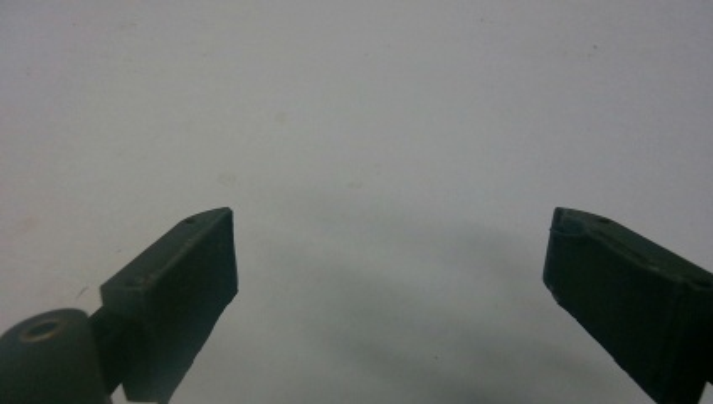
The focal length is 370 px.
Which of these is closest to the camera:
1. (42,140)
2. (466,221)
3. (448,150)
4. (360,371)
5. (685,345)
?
(685,345)

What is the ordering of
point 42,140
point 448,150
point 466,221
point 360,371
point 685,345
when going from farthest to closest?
point 42,140, point 448,150, point 466,221, point 360,371, point 685,345

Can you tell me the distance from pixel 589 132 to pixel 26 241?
0.887 feet

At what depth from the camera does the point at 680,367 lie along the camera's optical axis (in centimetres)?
6.3

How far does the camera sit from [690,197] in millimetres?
152

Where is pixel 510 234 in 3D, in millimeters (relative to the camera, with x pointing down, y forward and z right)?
(14, 149, 63)

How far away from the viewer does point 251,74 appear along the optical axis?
0.736 feet

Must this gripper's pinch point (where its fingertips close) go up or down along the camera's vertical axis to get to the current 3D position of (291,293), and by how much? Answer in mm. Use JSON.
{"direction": "down", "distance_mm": 29}

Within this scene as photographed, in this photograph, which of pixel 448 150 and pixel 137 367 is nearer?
pixel 137 367

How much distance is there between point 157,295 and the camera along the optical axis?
6.4cm

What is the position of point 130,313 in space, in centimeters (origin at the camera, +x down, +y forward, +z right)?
(1.9, 6.1, -3.8)

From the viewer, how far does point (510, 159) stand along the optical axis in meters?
0.171

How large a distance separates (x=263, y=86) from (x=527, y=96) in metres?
0.148

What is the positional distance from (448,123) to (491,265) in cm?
7.9

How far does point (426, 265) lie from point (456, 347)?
0.106ft

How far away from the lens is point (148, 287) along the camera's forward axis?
2.44 inches

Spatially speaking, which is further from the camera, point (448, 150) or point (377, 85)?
point (377, 85)

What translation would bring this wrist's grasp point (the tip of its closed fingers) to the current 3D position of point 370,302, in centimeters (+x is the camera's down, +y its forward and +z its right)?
(3.2, 2.6, -0.3)

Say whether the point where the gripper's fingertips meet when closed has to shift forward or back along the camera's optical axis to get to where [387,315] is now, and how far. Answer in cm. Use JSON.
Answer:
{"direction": "forward", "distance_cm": 2.3}

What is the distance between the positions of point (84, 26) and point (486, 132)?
30.7cm

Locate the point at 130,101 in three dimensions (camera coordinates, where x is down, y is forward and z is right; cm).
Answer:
(-6.0, 21.9, -13.6)

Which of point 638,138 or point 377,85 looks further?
point 377,85

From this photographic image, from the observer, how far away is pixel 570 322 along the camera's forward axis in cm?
12.8

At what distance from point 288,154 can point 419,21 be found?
0.448ft

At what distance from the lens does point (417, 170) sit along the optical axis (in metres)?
0.172

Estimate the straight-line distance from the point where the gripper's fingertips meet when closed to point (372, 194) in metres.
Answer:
0.055

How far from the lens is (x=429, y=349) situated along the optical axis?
0.128m
